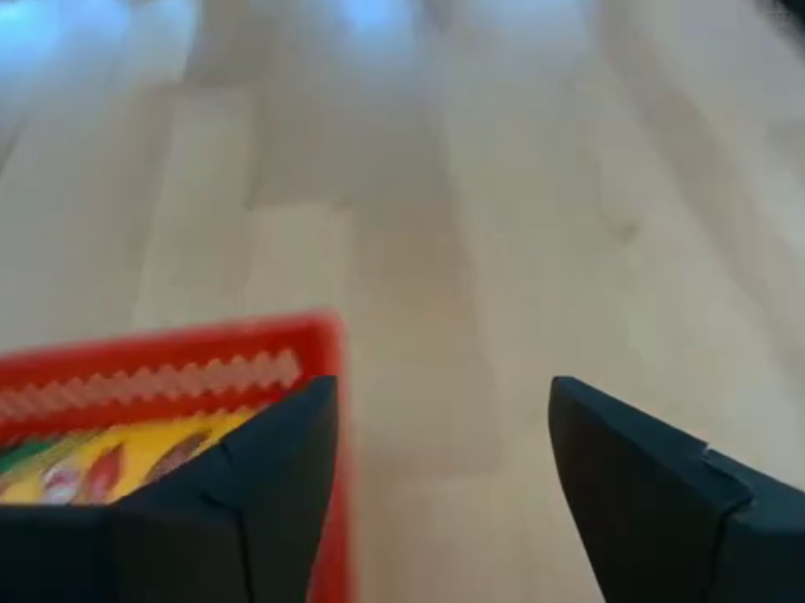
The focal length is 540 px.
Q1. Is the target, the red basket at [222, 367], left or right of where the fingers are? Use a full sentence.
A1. Compared with the jaws, the red basket at [222, 367] is off to the left.

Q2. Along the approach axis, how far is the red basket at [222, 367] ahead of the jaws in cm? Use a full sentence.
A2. Counting only the direction the gripper points, the red basket at [222, 367] is ahead of the jaw tips by 4.3 cm.

